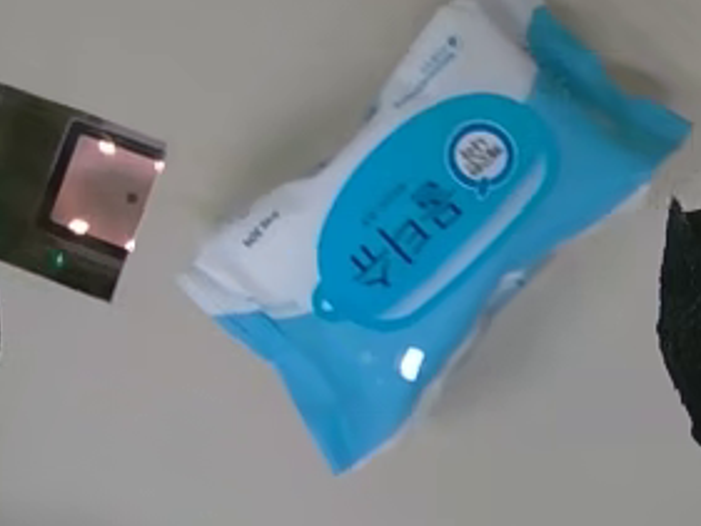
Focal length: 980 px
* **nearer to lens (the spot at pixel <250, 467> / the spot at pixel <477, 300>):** the spot at pixel <477, 300>
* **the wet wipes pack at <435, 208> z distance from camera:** 27.7cm
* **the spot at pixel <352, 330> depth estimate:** 28.2cm
